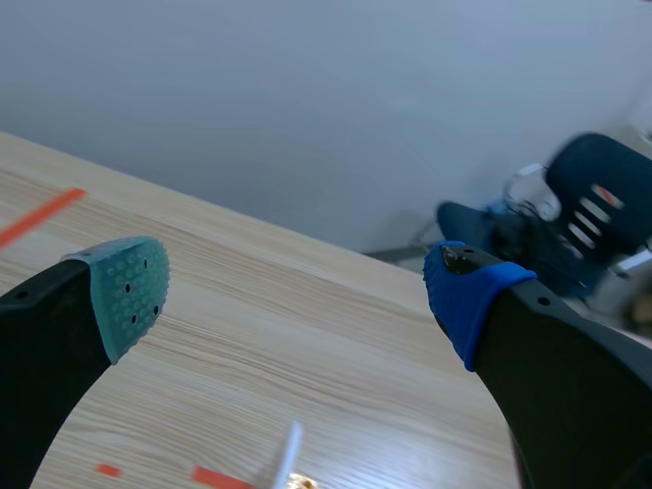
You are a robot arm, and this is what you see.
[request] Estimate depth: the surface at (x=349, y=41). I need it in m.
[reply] 1.002
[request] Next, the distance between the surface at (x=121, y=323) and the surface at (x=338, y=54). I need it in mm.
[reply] 1044
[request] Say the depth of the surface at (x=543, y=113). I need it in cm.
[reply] 136.4
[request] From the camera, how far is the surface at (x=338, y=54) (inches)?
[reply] 40.0
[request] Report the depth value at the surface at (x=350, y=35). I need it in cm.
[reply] 99.3
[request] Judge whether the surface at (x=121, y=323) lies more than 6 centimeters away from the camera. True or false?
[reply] True
